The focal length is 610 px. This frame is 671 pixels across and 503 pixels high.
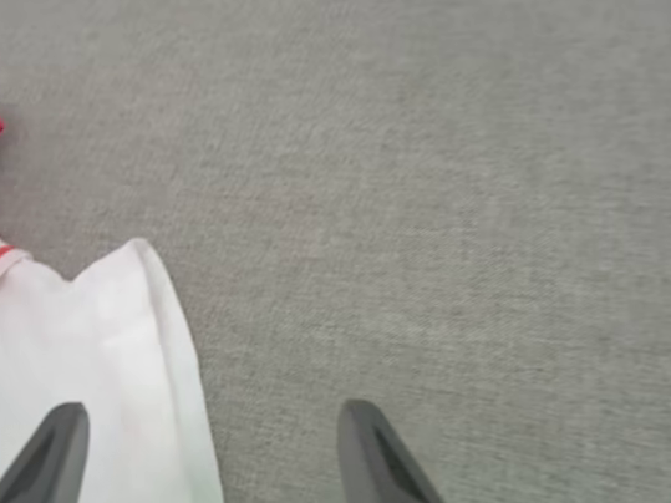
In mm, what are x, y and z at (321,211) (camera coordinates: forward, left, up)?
(201, 5, 12)

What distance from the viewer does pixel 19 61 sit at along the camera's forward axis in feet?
0.883

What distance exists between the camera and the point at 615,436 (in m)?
0.158

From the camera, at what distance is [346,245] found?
0.193 meters

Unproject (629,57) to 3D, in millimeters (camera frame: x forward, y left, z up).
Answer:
(239, -96, 64)

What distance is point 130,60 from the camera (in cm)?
25.9

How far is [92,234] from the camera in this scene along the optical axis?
20.1 centimetres

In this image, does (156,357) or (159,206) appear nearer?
(156,357)

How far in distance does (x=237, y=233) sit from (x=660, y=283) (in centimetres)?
11.6

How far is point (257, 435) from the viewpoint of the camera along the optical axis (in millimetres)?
160

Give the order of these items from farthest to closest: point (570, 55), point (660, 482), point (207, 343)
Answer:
point (570, 55) > point (207, 343) > point (660, 482)

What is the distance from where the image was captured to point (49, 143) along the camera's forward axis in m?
0.230

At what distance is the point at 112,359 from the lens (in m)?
0.164

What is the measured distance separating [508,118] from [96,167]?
14.2 centimetres

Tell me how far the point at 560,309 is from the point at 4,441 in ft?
0.506

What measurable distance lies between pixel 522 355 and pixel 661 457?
37 millimetres

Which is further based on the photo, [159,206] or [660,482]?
[159,206]

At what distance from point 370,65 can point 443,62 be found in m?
0.026

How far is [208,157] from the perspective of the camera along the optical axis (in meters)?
0.218

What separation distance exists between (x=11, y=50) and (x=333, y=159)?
174 mm

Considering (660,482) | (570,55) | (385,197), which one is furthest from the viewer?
(570,55)

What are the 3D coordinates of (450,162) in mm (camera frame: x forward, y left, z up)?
(211, -35, 27)
